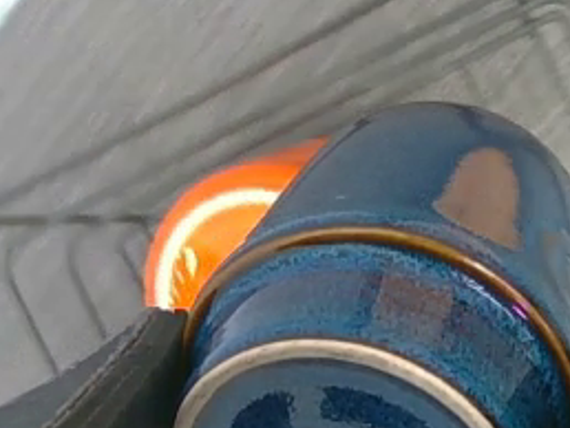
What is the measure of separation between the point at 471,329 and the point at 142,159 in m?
0.303

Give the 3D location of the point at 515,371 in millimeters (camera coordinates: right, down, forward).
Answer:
(31, 21, 113)

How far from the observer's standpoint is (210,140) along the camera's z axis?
387 mm

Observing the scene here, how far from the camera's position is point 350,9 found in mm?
356

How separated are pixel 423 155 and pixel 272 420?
55 millimetres

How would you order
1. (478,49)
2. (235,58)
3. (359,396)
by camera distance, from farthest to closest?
1. (235,58)
2. (478,49)
3. (359,396)

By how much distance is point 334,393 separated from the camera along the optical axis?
11.2 centimetres

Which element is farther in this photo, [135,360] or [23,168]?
[23,168]

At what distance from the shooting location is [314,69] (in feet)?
1.197

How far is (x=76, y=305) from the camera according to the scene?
1.389ft

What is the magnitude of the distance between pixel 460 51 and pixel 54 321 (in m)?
0.230

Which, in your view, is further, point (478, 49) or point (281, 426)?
point (478, 49)

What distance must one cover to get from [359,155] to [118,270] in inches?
10.91

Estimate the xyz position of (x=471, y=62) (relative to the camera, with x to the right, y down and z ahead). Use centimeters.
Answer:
(7.5, -6.1, 34.0)

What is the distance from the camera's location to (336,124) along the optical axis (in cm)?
36.4

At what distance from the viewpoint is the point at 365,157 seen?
0.491 ft

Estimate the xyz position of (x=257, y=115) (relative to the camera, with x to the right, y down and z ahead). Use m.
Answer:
(-0.011, -0.042, 0.377)

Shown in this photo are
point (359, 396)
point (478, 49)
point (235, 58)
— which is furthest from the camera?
point (235, 58)

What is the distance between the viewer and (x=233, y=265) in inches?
5.12

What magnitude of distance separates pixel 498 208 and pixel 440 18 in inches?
8.81

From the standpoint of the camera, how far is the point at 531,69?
1.090 ft

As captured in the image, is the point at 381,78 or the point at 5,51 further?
the point at 5,51

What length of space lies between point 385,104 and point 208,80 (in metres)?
0.080
